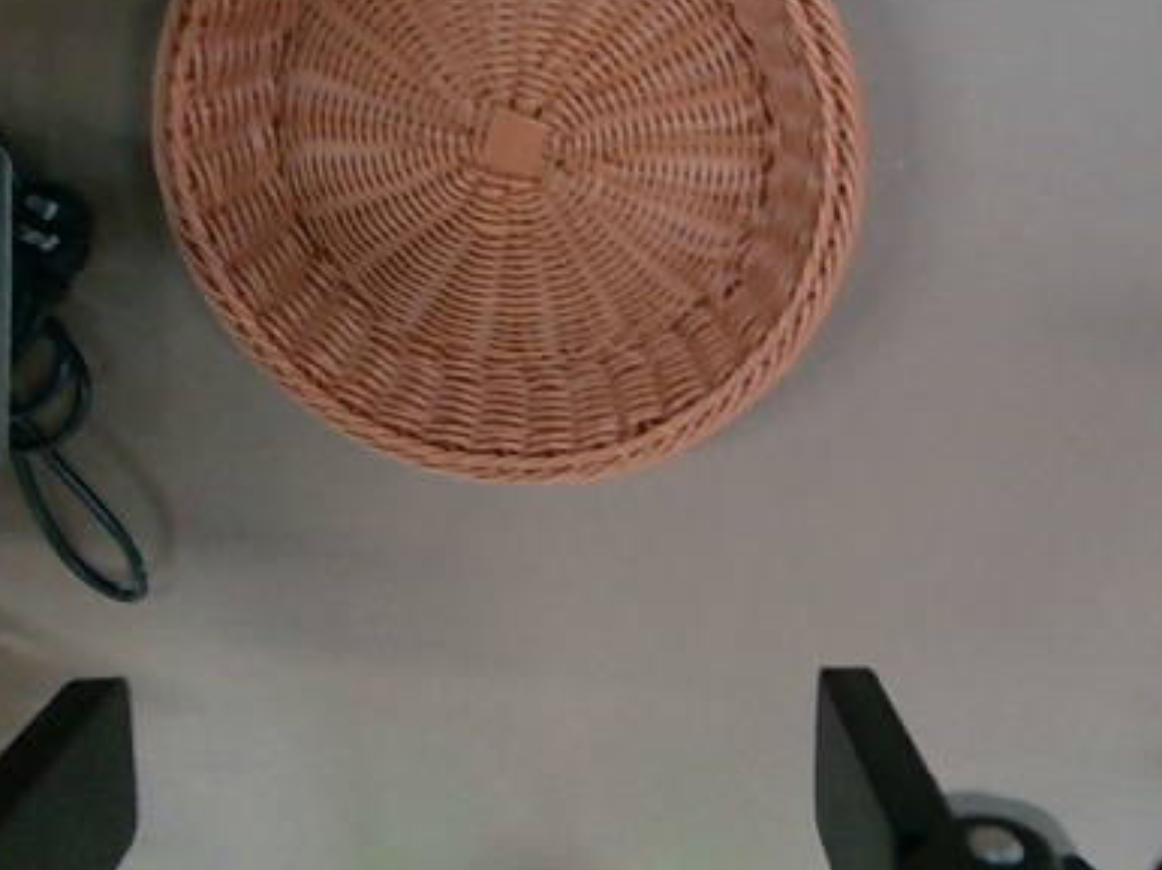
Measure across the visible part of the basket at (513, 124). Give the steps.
Physical size ≈ 28.9 cm
Opposite edges: (155, 130), (862, 130)
Size in the image = 862 - 155 = 707 px
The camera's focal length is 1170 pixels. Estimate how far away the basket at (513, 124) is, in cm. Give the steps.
Depth = focal length × physical size / size in the image = 1170 × 28.9 / 707 = 47.8 cm
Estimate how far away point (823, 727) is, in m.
0.143
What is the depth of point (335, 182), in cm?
52.8
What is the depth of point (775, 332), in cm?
49.3
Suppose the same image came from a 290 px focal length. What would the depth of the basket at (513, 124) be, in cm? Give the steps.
Depth = focal length × physical size / size in the image = 290 × 28.9 / 707 = 11.9 cm
